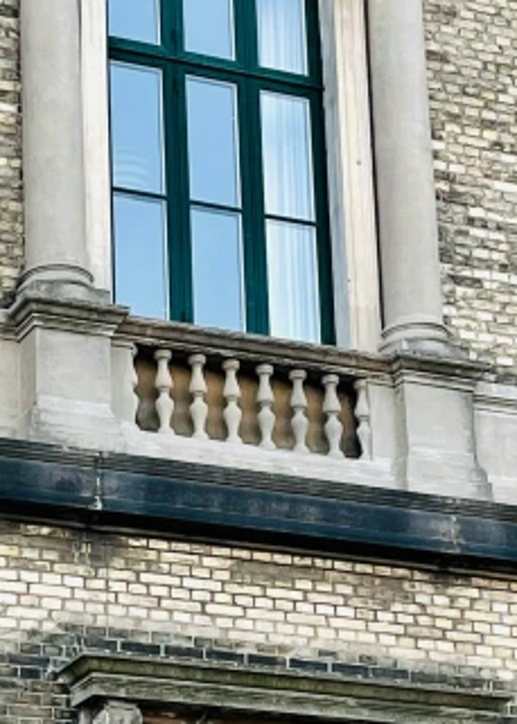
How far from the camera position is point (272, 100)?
1535 centimetres

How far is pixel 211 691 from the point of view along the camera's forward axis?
1332 centimetres

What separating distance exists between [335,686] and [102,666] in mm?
1147

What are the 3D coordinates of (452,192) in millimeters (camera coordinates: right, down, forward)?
(1000, -872, 15361)

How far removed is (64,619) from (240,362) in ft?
5.57

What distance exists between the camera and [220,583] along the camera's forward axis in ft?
45.4

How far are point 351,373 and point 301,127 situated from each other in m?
1.48

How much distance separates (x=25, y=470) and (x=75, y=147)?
5.68ft

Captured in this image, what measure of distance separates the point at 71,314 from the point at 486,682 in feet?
8.72

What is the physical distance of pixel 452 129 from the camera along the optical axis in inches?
610

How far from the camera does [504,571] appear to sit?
1456 centimetres

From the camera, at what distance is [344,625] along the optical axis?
1409cm

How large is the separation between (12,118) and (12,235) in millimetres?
616

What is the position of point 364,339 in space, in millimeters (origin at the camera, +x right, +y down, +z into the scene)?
(529, -113, 14894)

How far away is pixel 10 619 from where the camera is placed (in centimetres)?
1328

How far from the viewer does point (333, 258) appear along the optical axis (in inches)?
597

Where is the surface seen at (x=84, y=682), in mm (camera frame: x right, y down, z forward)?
(-764, 1409, 13162)

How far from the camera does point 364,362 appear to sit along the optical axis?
48.2 feet
